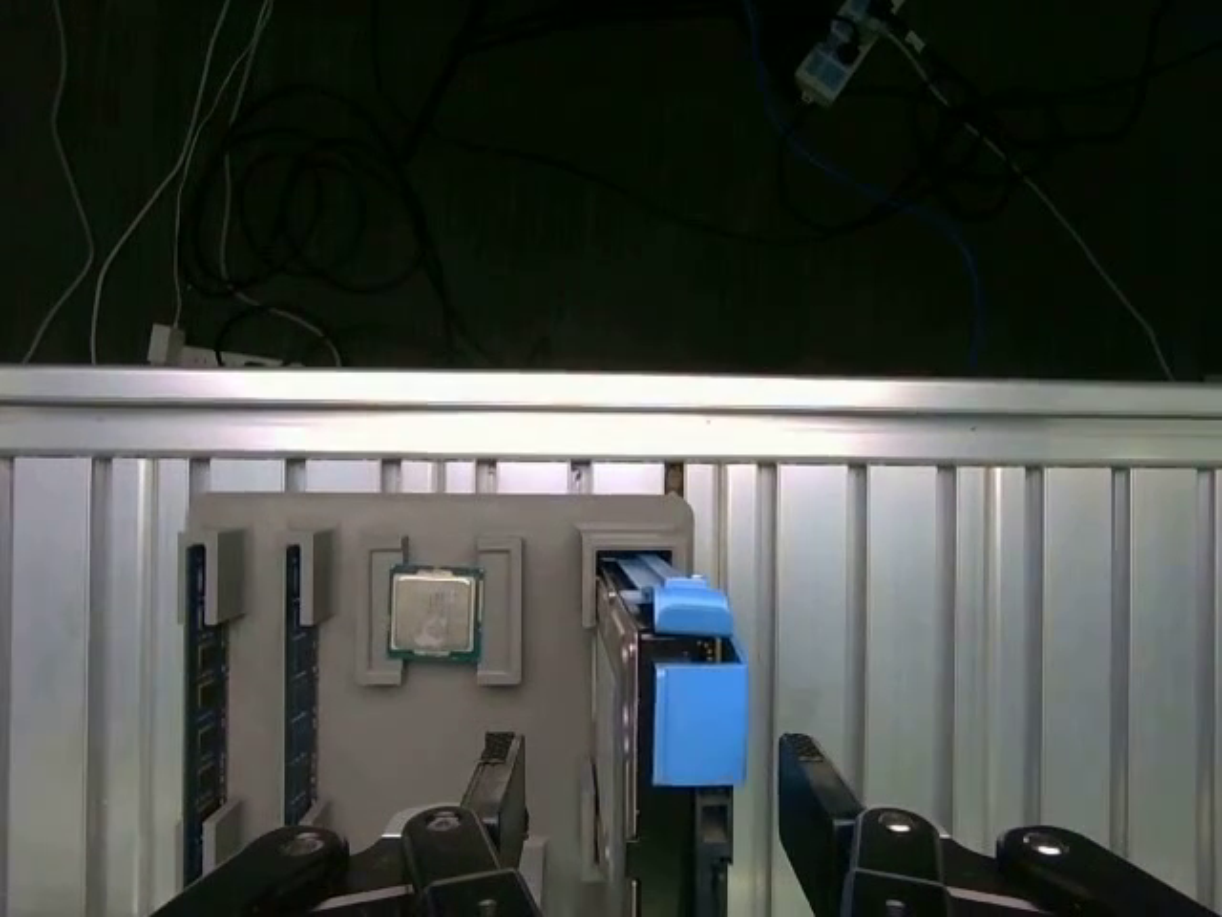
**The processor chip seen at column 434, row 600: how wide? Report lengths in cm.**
Roughly 3.5 centimeters.

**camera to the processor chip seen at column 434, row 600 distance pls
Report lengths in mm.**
Its depth is about 297 millimeters.

